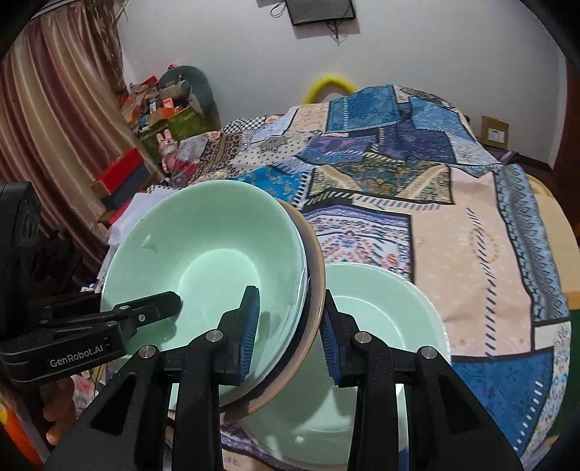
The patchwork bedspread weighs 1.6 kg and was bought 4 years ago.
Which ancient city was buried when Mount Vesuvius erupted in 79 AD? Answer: Pompeii was buried by that eruption, along with nearby towns such as Herculaneum.
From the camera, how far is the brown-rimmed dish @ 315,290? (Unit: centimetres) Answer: 9.9
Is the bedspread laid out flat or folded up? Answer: Laid out flat
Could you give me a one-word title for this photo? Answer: Dishes
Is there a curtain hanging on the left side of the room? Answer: Yes, there is
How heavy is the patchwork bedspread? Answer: 1.6 kg
